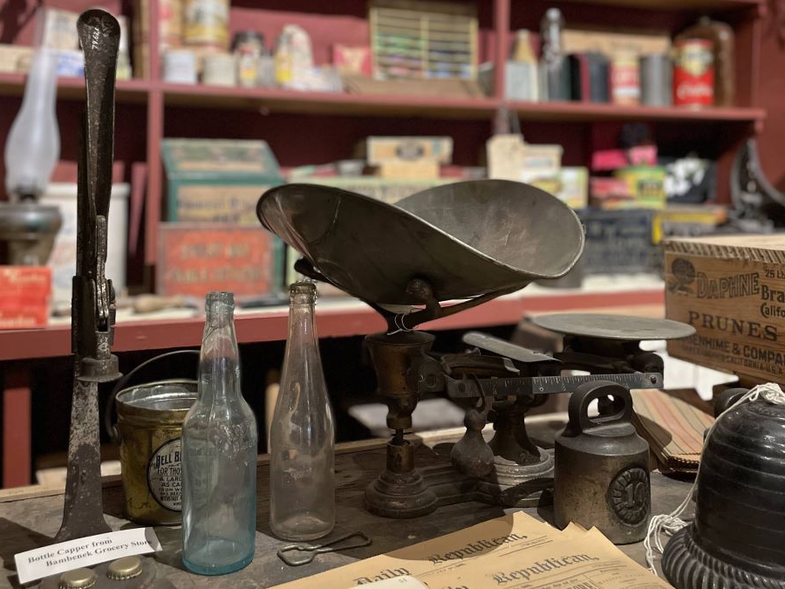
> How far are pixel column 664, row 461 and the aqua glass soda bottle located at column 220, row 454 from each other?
50.0 cm
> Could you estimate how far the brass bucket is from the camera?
98.2 cm
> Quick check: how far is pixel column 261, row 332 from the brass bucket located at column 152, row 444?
22.8 cm
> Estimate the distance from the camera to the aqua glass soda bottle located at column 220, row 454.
92.1 cm
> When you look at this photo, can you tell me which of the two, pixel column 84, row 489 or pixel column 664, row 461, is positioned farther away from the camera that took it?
pixel column 664, row 461
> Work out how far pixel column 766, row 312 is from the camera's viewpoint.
121.1 cm
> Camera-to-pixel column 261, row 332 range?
117.3 cm
